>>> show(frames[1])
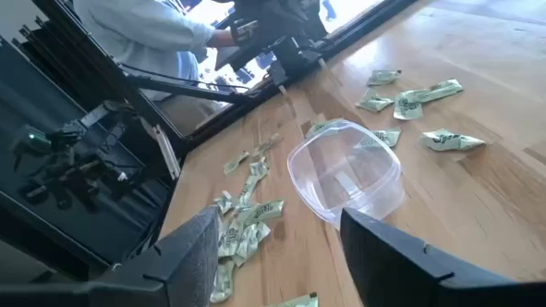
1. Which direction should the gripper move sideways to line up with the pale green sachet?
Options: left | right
right
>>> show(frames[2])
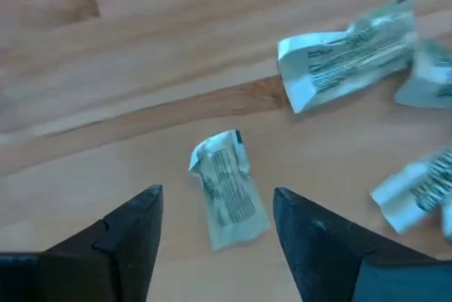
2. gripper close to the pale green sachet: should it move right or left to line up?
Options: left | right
right
